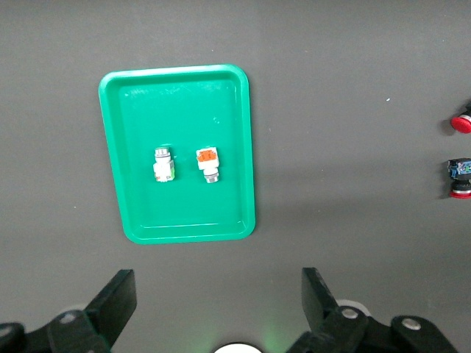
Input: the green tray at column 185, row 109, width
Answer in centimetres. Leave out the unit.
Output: 26.2
